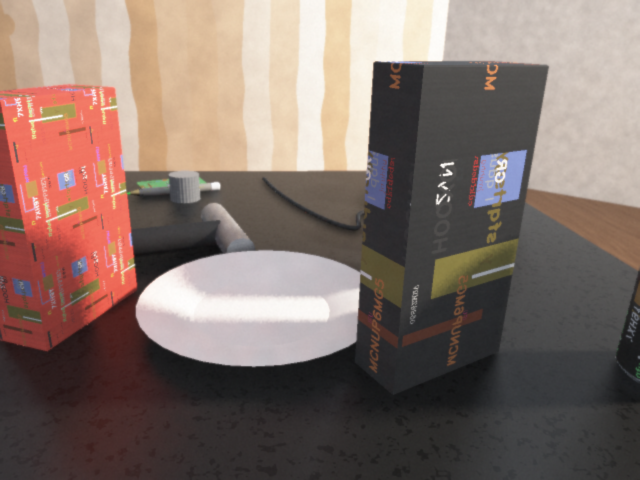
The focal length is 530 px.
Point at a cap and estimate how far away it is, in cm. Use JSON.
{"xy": [184, 186], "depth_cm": 63.5}
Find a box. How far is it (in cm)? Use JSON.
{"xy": [61, 212], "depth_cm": 33.4}
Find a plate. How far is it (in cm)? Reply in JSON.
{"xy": [253, 308], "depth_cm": 39.2}
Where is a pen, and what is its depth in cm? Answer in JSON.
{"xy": [167, 190], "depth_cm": 66.8}
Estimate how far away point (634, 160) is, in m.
3.027
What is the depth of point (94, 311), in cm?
37.6
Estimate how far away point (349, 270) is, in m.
0.434
